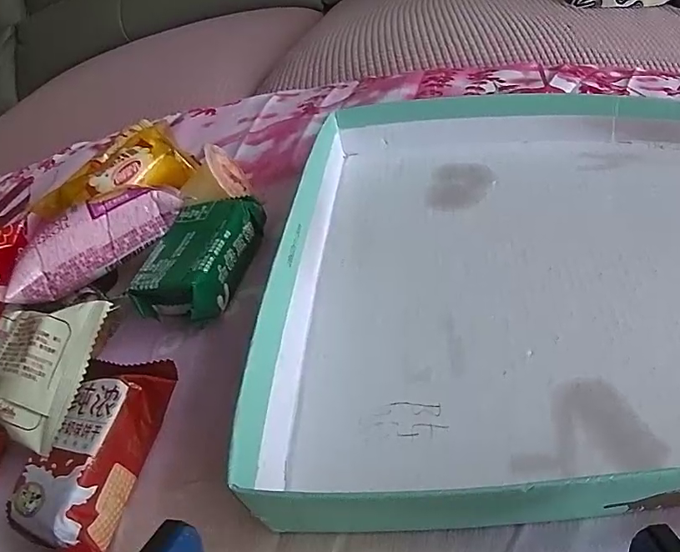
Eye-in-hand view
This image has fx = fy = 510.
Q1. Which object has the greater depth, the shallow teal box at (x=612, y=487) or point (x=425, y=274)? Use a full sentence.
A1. Checking the shallow teal box at (x=612, y=487) against point (x=425, y=274), the farther from the camera turns out to be point (x=425, y=274).

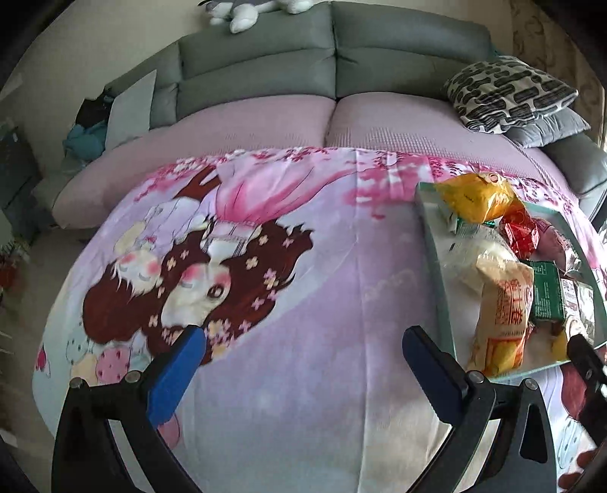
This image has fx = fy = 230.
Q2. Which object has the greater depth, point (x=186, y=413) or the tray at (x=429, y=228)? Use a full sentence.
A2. Checking point (x=186, y=413) against the tray at (x=429, y=228), the farther from the camera turns out to be the tray at (x=429, y=228).

